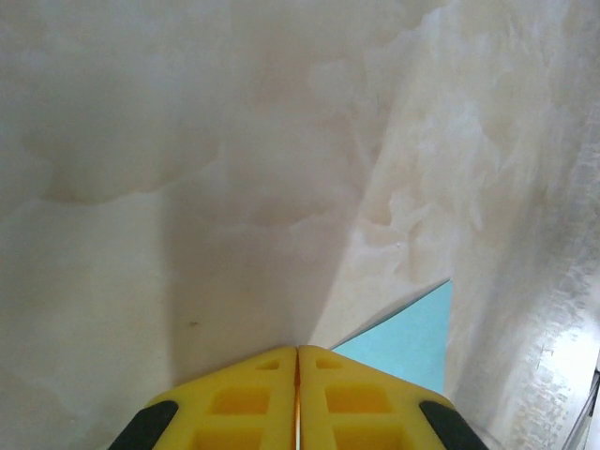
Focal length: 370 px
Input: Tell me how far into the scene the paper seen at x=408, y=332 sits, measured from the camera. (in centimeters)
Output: 13.2 centimeters
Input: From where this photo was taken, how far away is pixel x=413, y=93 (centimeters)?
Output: 10.7 centimeters
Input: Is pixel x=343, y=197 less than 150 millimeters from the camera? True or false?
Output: true
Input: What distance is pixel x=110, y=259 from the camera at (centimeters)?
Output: 6.1 centimeters
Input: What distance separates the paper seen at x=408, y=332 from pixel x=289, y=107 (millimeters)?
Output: 92 millimeters
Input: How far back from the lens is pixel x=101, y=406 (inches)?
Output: 2.5 inches
